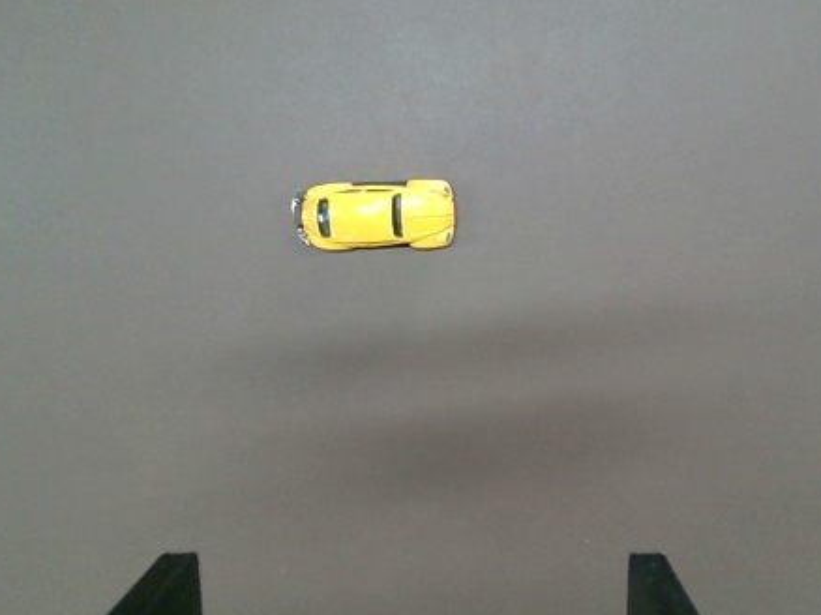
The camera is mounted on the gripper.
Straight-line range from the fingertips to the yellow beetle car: 35 centimetres.
